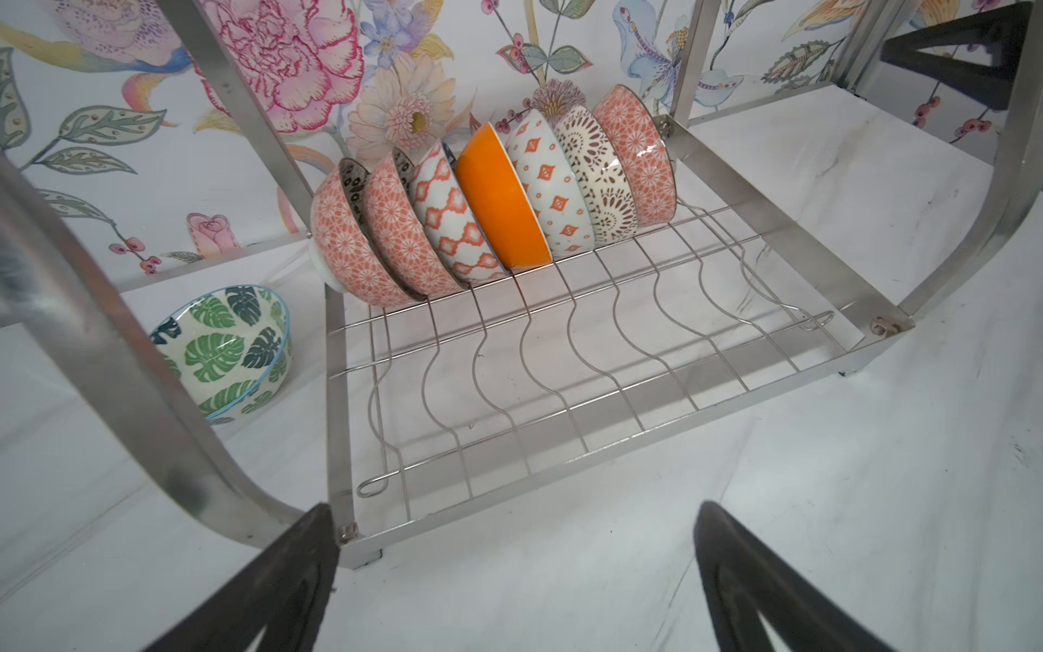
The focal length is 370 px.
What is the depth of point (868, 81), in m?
0.54
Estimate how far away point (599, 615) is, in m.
0.21
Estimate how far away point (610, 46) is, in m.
0.45
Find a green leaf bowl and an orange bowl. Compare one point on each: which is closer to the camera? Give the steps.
Green leaf bowl: pixel (225, 350), depth ≈ 33.2 cm
Orange bowl: pixel (503, 198), depth ≈ 25.3 cm
Compare the depths: 25.3 < 33.2
Closer to the camera: orange bowl
